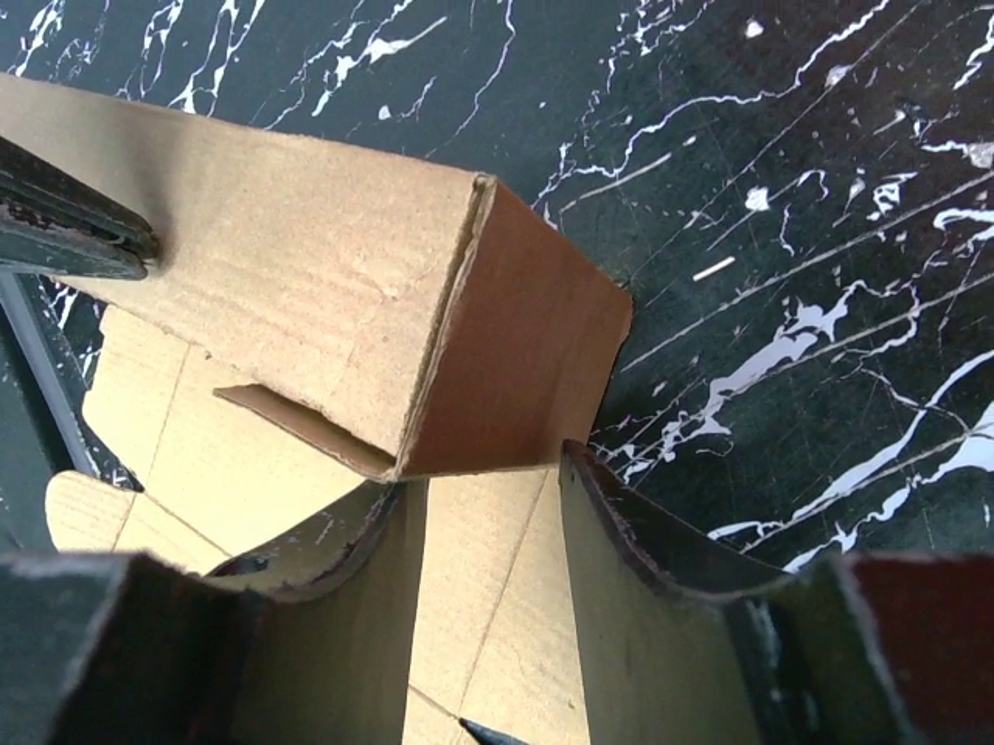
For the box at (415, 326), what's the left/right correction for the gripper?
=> Looks like 1.3 cm to the left.
